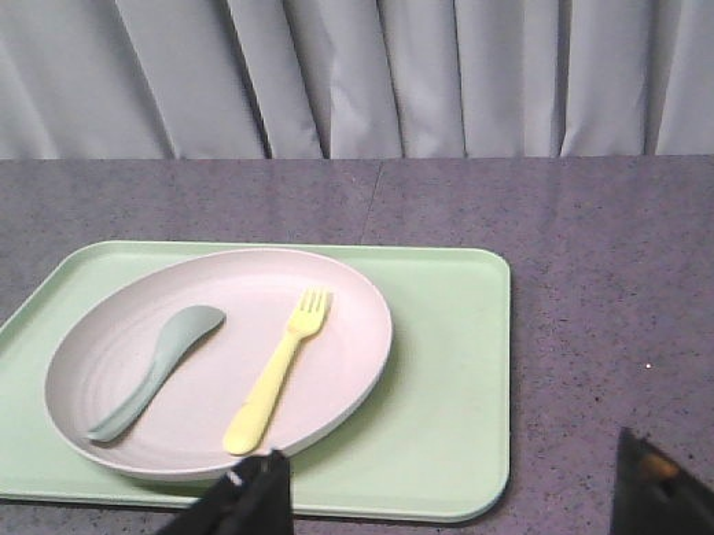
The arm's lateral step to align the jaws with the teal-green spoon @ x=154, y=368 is 0.197 meters left.
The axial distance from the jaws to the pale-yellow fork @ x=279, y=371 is 0.326 meters.
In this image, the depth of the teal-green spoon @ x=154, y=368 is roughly 0.464 meters.
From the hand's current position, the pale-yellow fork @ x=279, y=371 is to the left.
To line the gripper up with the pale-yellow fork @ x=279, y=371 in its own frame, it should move 0.113 meters left and 0.131 meters down.
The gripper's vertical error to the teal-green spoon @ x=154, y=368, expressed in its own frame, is 0.127 meters down.
